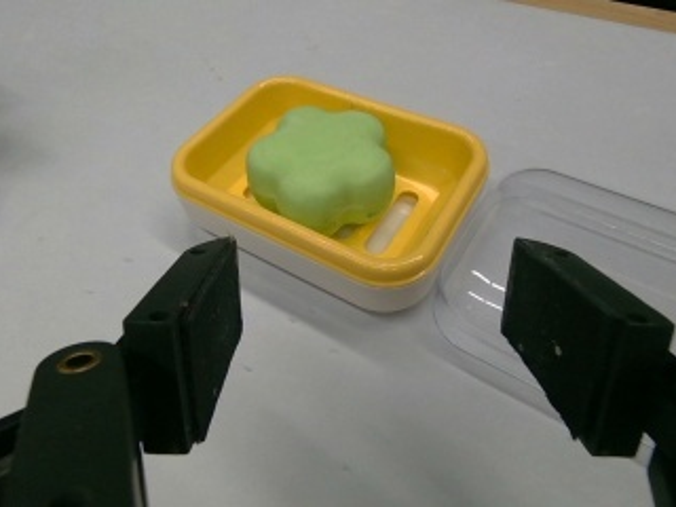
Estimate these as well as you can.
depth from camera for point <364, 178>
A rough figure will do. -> 187 millimetres
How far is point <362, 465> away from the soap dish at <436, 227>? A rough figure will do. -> 92 millimetres
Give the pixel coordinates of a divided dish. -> Divided dish not found
